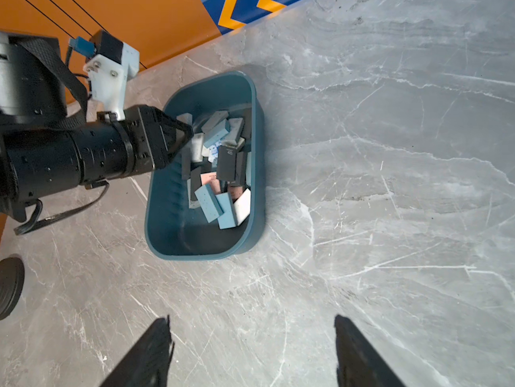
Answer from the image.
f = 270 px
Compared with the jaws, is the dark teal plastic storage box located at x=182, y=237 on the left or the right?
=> left
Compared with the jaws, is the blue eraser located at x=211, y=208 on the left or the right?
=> left
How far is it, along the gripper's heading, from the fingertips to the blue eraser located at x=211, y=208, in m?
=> 0.239 meters
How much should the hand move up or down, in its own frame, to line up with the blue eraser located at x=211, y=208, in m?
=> down 0.101 meters
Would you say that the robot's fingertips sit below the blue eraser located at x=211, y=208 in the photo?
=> yes
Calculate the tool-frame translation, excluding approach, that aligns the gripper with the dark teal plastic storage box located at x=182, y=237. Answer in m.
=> left 0.107 meters / down 0.164 meters
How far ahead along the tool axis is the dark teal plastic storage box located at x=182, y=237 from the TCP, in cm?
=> 26.1 centimeters
